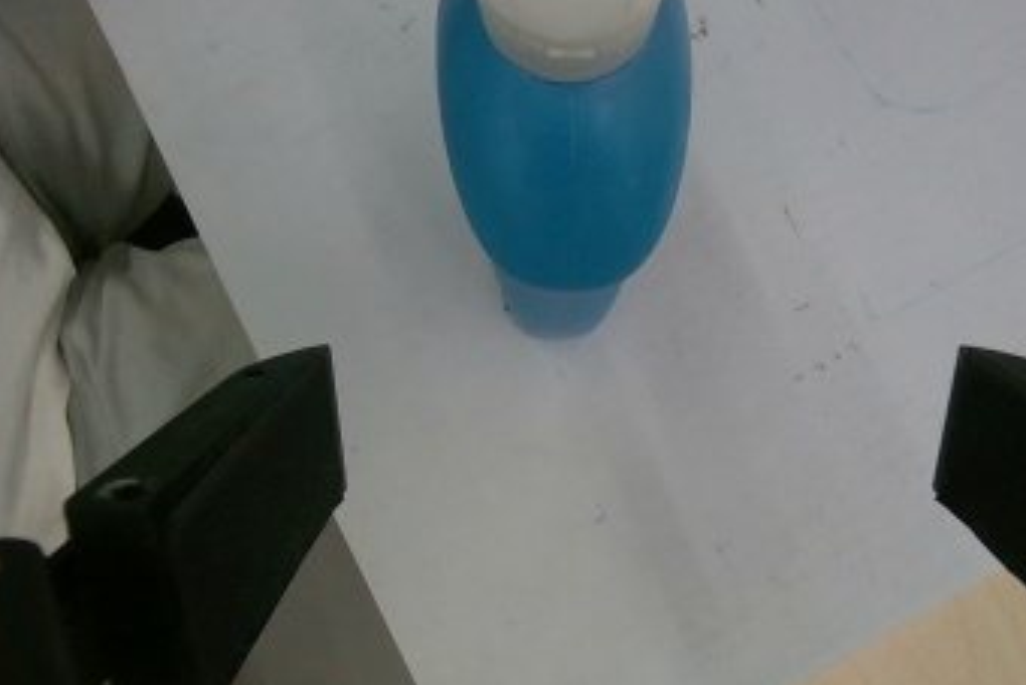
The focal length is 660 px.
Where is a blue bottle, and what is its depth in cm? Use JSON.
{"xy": [562, 116], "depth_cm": 12.0}
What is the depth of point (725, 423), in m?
0.29
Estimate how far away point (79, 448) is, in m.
0.37
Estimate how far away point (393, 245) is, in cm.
28.8
